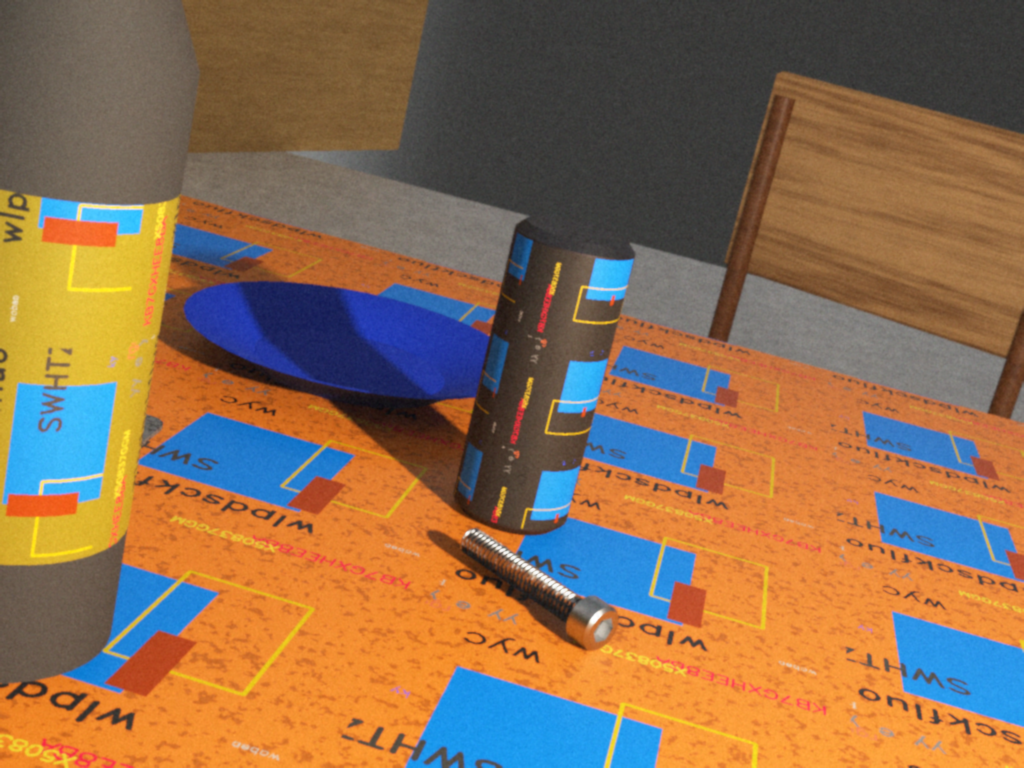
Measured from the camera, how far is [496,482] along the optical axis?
0.619 meters

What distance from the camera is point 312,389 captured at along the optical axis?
731 mm

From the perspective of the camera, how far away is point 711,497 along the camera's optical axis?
0.731 m

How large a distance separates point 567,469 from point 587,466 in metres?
0.110

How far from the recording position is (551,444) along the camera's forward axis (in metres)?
0.613

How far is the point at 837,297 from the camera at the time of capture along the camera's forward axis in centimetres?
185.0

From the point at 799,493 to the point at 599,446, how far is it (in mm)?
111

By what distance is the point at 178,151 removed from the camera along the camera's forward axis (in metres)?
0.408

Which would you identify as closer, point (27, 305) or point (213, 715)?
point (27, 305)

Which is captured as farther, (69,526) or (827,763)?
(827,763)

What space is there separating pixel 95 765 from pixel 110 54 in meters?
0.198

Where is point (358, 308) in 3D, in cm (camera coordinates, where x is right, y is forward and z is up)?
(-9.3, 86.2, 4.6)

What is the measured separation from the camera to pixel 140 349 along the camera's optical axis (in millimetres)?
421

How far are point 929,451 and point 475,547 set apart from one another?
427 mm

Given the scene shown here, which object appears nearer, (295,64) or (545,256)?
(545,256)

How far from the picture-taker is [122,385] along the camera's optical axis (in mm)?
419

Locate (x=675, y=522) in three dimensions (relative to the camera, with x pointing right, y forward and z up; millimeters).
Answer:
(79, 686, -67)
